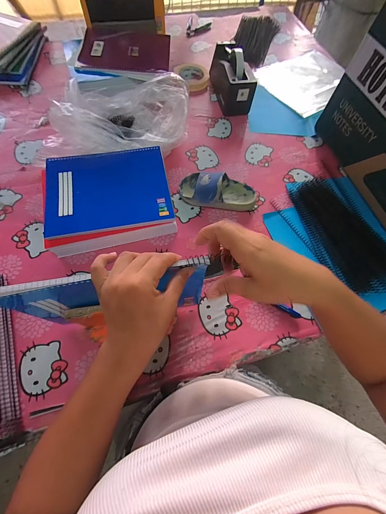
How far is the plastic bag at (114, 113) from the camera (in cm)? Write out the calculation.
Endpoints: (49, 122), (188, 112)
Actual size ≈ 33.9 cm
Apparent size = √((188 − 49)² + (122 − 112)²) = 139 px
Focal length ≈ 240 px
Depth = focal length × actual size ÷ apparent size = 240 × 33.9 ÷ 139 = 58.5 cm
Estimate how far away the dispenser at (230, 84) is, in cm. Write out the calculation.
Endpoints: (217, 43), (246, 115)
Actual size ≈ 22.3 cm
Apparent size = √((246 − 217)² + (115 − 43)²) = 78 px
Depth = focal length × actual size ÷ apparent size = 240 × 22.3 ÷ 78 = 68.6 cm
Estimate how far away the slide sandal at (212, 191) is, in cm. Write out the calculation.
Endpoints: (178, 186), (256, 196)
Actual size ≈ 18.0 cm
Apparent size = √((256 − 178)² + (196 − 186)²) = 79 px
Depth = focal length × actual size ÷ apparent size = 240 × 18.0 ÷ 79 = 54.7 cm
